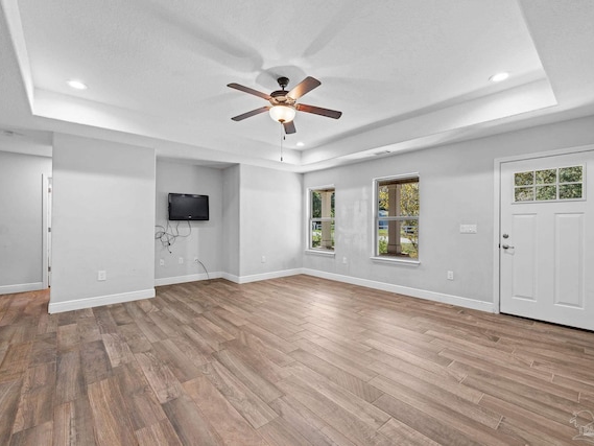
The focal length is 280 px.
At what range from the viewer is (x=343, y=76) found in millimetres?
2906

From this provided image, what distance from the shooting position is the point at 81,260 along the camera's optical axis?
393 centimetres

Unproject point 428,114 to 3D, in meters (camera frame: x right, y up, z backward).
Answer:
(1.78, 1.47, -3.82)

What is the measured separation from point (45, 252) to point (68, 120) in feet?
9.53

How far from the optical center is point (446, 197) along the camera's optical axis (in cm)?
432

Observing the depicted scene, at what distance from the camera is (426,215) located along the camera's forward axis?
180 inches

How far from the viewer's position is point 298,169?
630cm

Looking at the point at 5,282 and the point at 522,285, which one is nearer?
the point at 522,285

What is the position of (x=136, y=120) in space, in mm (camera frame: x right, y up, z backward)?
(-2214, 1405, -3833)

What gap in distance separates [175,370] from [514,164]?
4.53 metres

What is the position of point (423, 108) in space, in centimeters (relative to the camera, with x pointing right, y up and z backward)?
(164, 149, -366)

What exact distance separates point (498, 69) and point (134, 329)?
4.67 m

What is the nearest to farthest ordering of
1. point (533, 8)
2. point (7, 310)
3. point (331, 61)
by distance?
point (533, 8) < point (331, 61) < point (7, 310)

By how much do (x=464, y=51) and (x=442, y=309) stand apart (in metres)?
3.14

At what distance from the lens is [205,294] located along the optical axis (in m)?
4.74

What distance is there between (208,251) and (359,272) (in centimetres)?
318

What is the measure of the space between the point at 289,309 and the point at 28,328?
3039 millimetres

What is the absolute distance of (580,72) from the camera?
2.30 meters

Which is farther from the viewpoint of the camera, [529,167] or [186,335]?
[529,167]

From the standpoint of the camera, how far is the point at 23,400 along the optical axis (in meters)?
1.88

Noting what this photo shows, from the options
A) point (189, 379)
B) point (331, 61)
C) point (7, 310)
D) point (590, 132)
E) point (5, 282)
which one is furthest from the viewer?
point (5, 282)

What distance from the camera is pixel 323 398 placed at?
1949mm

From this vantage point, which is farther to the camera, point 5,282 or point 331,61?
point 5,282
